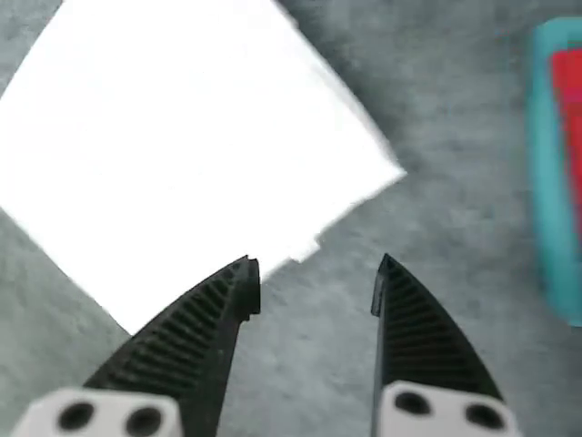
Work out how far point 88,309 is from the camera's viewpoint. approx. 245 millimetres
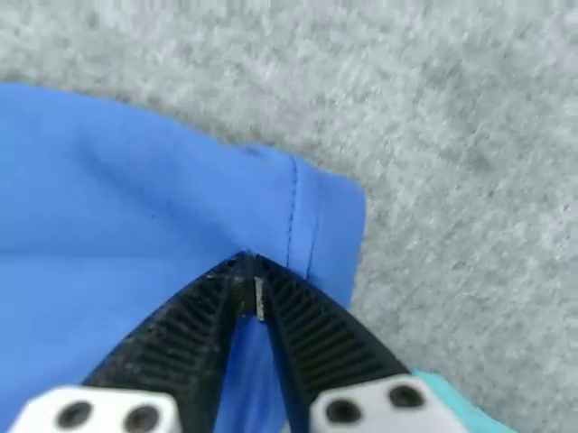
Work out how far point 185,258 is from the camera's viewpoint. approx. 123 millimetres
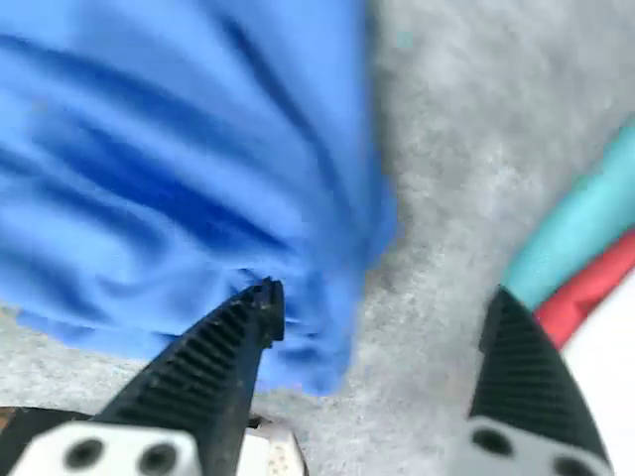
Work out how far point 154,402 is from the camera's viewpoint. approx. 87 millimetres
